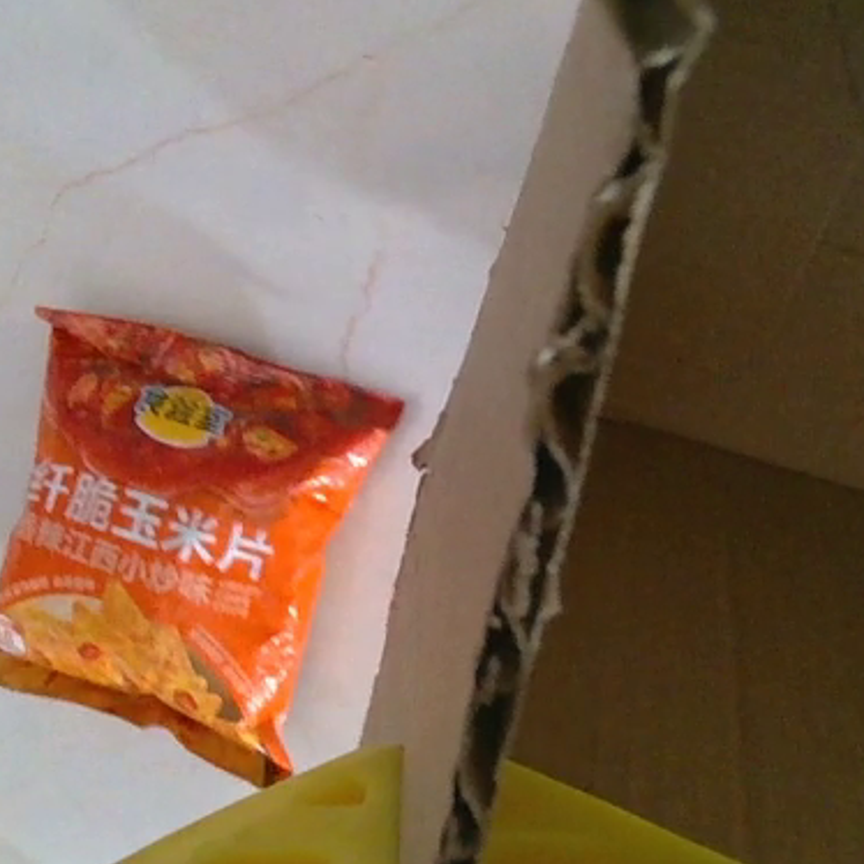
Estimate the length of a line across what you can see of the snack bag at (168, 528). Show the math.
Real span ~ 13.1 cm
Endpoints: (111, 713), (224, 347)
Span in pixels = sqrt((224 - 111)**2 + (713 - 347)**2) = 383 px
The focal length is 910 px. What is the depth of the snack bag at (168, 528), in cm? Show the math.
Depth = focal length * real span / span in pixels = 910 * 13.1 / 383 = 31.1 cm
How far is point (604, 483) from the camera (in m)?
0.230
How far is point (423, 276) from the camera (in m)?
0.306
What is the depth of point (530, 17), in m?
0.288
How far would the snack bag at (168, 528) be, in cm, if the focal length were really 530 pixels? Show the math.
Depth = focal length * real span / span in pixels = 530 * 13.1 / 383 = 18.1 cm
